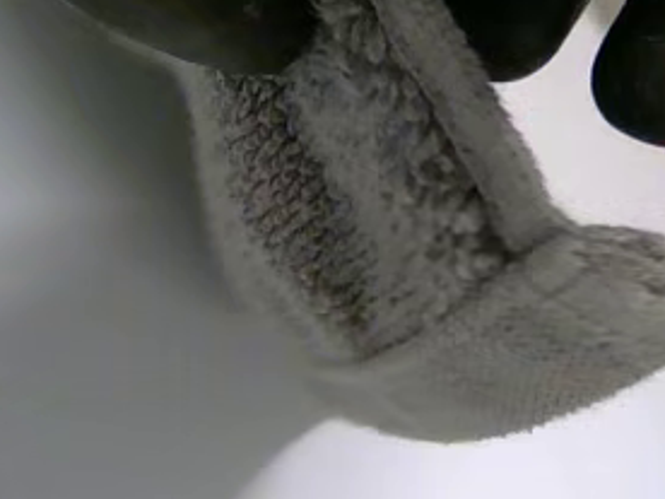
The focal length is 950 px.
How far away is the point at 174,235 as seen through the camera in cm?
30.6

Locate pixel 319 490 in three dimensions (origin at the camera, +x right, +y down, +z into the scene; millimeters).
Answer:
(-4, 73, 301)

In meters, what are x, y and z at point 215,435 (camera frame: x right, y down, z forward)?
(-0.033, 0.053, 0.283)

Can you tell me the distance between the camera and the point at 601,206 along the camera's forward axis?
53.8 centimetres

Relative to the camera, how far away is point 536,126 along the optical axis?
0.527m

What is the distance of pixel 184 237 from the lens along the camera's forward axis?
0.309 meters

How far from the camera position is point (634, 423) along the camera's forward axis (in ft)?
1.475

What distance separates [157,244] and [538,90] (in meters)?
0.320

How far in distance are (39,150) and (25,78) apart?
0.026 m

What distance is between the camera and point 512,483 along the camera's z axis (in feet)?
1.200

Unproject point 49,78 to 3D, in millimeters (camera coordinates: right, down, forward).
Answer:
(-89, -54, 299)

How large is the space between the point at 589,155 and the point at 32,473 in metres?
0.400

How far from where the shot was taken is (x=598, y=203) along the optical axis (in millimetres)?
537

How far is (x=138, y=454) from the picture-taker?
264 mm

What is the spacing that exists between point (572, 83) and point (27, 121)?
1.298ft

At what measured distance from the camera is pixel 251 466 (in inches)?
11.28
